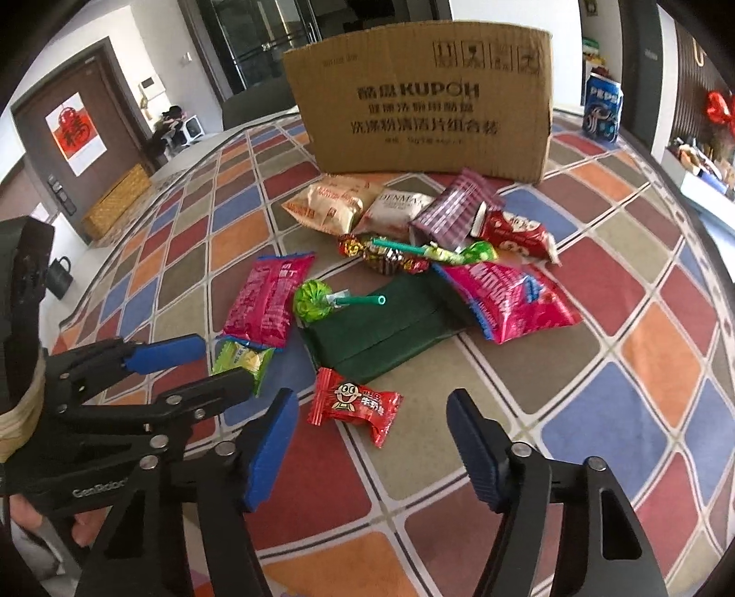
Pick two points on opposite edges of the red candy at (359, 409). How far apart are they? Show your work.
True span: about 3.9 cm
Edges: (314, 394), (393, 422)
Span in pixels = sqrt((393 - 314)^2 + (422 - 394)^2) = 84 px
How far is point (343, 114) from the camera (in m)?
0.210
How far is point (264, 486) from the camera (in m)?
0.070
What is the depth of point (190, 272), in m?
0.245
